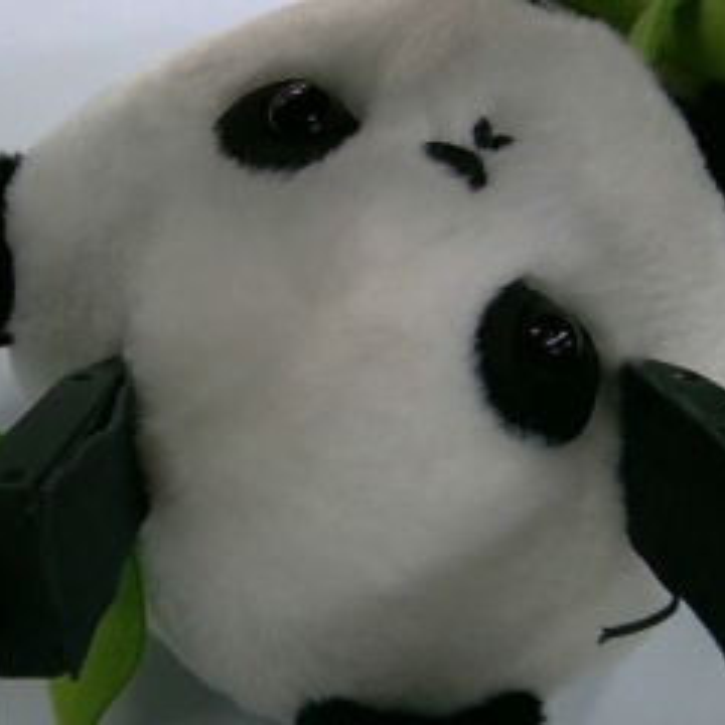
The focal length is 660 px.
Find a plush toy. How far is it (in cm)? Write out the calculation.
Pixel: (376, 222)
Opposite edges: (206, 43), (654, 621)
Apparent span = √((654 − 206)² + (621 − 43)²) = 731 px
Actual span ≈ 10.4 cm
Depth = focal length × actual span / apparent span = 660 × 10.4 / 731 = 9.4 cm
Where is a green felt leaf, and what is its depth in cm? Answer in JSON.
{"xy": [116, 650], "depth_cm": 9.8}
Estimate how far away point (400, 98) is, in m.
0.085
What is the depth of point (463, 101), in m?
0.083
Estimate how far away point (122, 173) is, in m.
0.090
